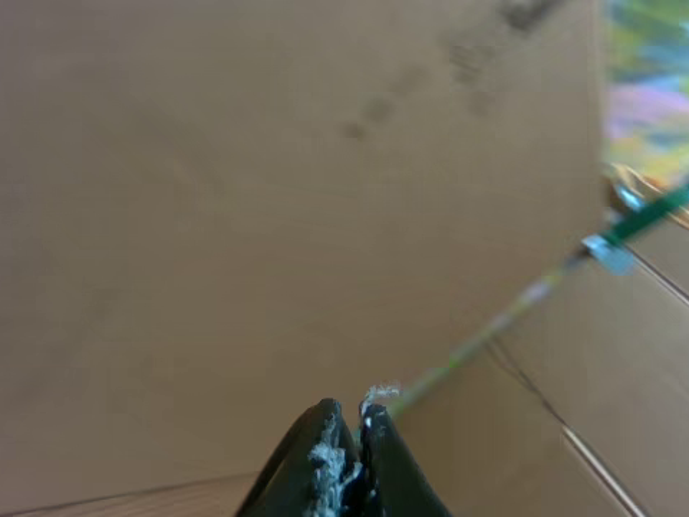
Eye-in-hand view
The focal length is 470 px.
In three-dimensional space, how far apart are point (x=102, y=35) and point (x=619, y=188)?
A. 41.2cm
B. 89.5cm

B.

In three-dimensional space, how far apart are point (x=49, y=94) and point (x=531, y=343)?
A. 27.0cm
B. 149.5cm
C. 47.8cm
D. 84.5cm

D.

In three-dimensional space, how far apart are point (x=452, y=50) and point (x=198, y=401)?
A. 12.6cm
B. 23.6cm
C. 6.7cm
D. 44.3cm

D.

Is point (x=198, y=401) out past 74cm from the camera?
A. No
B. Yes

A.

